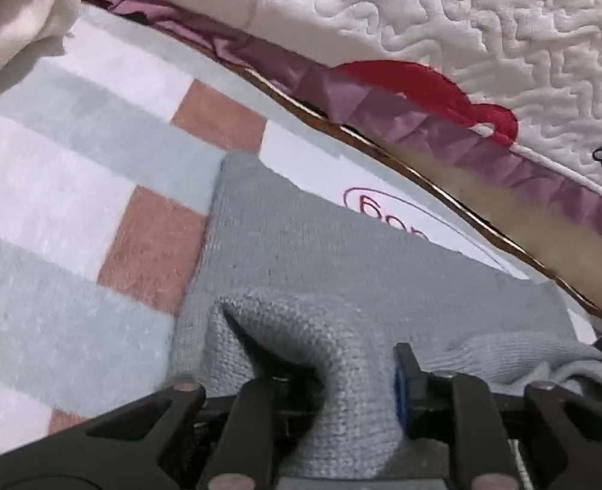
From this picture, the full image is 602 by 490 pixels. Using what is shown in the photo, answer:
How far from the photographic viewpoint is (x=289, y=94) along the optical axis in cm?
41.7

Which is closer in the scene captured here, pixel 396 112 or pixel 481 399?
pixel 481 399

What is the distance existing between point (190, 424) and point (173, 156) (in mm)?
222

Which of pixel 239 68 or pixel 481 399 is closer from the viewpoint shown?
pixel 481 399

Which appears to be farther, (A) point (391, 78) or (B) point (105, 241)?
(A) point (391, 78)

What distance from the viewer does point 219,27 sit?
37.1 centimetres

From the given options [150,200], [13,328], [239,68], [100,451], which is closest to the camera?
[100,451]

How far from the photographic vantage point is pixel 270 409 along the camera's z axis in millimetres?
89

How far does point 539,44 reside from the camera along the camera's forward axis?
0.35 meters

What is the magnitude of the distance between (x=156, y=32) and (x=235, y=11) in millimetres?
72

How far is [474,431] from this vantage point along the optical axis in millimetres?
74

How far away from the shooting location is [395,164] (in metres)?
0.45

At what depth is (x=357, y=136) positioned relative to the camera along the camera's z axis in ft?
1.43

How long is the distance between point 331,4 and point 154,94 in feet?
0.57

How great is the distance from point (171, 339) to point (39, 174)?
4.48 inches

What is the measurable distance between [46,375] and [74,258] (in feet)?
0.20

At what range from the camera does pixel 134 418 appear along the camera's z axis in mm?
83

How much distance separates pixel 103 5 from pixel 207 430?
14.82 inches

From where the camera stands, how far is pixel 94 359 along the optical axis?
178 mm

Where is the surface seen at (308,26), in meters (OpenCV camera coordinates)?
(0.002, -0.193, 0.367)

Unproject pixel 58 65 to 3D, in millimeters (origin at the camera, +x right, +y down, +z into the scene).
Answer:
(-168, -120, 257)

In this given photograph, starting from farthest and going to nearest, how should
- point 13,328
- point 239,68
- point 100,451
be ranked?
point 239,68
point 13,328
point 100,451

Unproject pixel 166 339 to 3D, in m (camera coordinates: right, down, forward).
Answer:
(-0.065, 0.044, 0.205)
